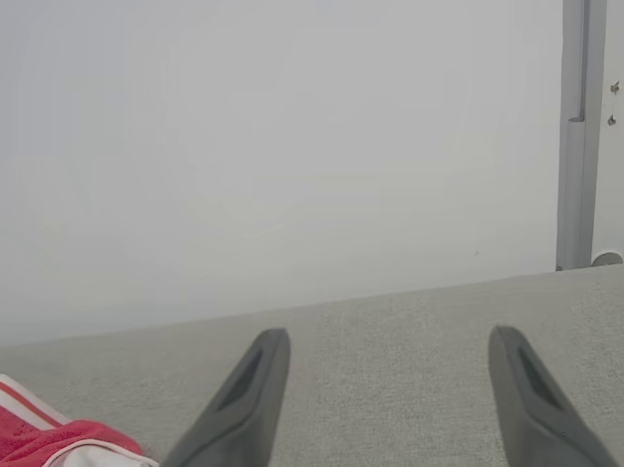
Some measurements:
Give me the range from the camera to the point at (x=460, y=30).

52.4 centimetres

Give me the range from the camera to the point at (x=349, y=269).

62.9 centimetres

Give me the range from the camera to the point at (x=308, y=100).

56.1 centimetres

